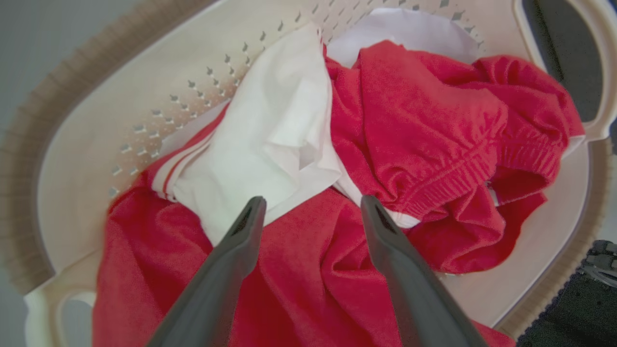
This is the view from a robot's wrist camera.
* **estimated depth of the surface at column 150, row 58:** 10.4 centimeters
* **the surface at column 356, row 18 z-depth:** 17.2 centimeters
* **the surface at column 160, row 68 z-depth:** 11.2 centimeters
* **estimated 3D distance, the surface at column 111, row 82 to the surface at column 336, row 32:** 15.0 centimeters
